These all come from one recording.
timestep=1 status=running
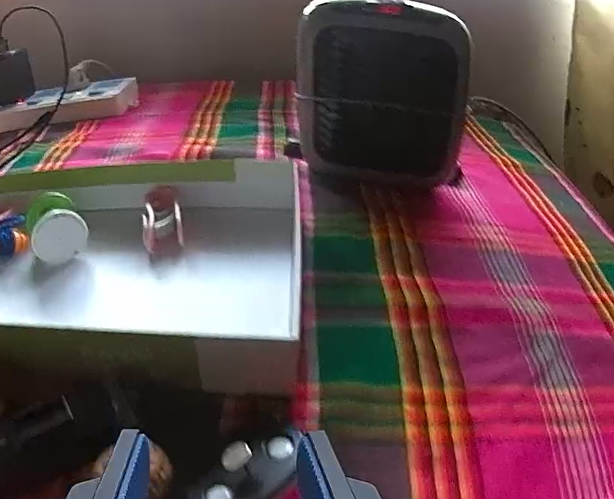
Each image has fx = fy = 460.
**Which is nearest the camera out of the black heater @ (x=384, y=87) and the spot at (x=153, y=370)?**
The spot at (x=153, y=370).

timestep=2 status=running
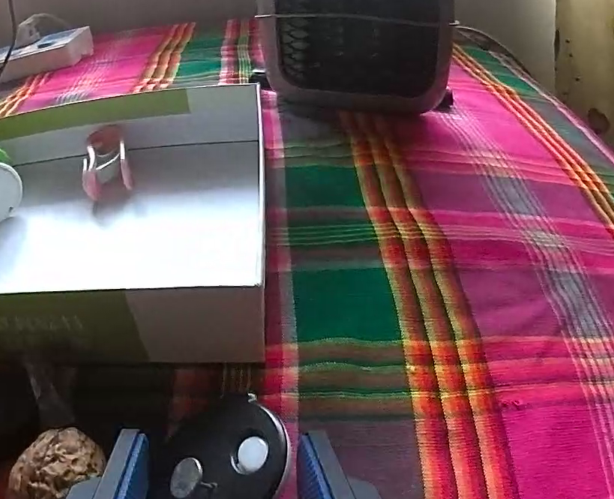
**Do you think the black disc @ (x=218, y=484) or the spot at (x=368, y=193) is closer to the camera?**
The black disc @ (x=218, y=484).

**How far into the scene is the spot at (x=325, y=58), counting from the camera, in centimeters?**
26 centimetres.

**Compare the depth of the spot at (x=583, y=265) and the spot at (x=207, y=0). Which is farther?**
The spot at (x=207, y=0).

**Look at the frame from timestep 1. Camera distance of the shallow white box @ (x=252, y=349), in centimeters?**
16 centimetres.

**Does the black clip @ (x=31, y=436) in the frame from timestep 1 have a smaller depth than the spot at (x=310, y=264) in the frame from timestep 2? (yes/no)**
Yes.

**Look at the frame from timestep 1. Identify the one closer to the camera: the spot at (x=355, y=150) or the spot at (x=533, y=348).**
The spot at (x=533, y=348).

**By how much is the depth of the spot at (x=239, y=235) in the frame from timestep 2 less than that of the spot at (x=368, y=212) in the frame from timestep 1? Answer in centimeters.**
11 centimetres.

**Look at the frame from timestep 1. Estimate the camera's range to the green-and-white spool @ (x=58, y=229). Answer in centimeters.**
23 centimetres.

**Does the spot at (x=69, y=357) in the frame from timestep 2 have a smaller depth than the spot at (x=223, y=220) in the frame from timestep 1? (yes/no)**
Yes.

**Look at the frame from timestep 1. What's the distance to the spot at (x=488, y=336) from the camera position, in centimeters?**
22 centimetres.

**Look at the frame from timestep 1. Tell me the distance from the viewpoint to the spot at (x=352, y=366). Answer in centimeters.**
20 centimetres.

